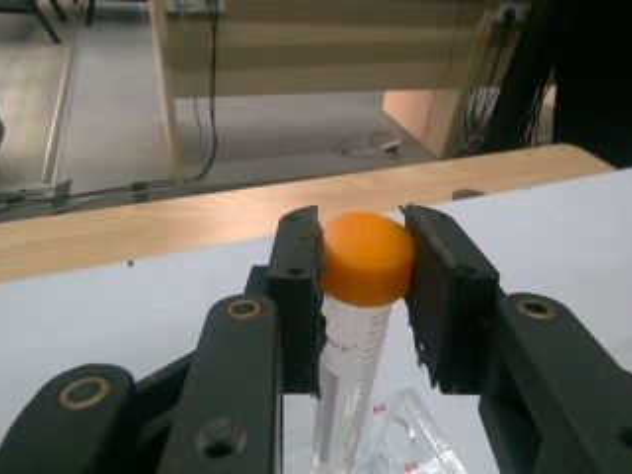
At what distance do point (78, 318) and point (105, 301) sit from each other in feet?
0.07

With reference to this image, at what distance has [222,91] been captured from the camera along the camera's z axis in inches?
56.33

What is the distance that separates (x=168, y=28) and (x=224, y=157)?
24.11 inches

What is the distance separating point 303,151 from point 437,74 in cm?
63.9

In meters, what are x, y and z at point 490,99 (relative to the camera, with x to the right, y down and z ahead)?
(0.710, -0.558, 1.732)

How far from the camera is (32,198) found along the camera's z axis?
4.677 feet

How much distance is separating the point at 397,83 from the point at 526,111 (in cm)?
46.6

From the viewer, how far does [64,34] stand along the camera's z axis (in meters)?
2.90

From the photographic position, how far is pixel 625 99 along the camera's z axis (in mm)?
1123

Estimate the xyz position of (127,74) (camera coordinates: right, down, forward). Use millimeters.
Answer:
(-1075, -930, 2437)

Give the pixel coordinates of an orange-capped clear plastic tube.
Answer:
[360, 297]

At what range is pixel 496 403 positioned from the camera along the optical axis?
76 millimetres

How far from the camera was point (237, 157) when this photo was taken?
181.8 cm

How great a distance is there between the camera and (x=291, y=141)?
197.0 cm

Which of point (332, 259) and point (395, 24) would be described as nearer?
point (332, 259)

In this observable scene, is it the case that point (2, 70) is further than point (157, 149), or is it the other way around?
point (2, 70)

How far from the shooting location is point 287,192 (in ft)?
1.45
